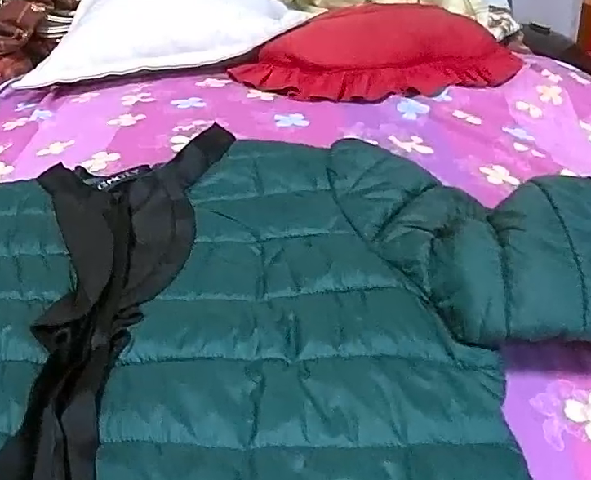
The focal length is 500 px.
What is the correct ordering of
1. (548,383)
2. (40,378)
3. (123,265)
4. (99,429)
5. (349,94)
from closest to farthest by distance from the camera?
(99,429), (40,378), (548,383), (123,265), (349,94)

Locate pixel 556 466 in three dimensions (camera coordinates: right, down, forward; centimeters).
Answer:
(14.2, 10.6, 21.7)

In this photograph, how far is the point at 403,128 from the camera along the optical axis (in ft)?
1.743

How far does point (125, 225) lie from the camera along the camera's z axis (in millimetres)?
326

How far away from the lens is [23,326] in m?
0.259

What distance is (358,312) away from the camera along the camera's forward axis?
266mm

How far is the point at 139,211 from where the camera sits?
343mm

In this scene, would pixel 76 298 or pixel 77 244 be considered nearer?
pixel 76 298

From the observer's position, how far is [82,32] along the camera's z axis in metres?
0.706

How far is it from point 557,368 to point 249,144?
28.9 centimetres

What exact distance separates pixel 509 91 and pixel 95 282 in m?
0.605

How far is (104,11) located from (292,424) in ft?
2.570

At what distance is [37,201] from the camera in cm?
37.5

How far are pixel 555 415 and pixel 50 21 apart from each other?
990mm

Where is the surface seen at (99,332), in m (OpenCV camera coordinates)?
(-0.103, 0.047, 0.248)

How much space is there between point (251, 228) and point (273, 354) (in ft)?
0.368

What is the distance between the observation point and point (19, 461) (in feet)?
0.585

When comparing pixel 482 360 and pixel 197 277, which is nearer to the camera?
pixel 482 360

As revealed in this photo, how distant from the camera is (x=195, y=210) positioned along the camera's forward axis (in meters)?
0.354

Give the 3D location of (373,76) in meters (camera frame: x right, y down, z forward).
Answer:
(0.099, -0.205, 0.591)

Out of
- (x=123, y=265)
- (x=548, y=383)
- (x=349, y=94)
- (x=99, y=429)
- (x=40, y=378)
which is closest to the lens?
(x=99, y=429)

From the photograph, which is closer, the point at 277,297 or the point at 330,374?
the point at 330,374

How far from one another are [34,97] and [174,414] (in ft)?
2.184
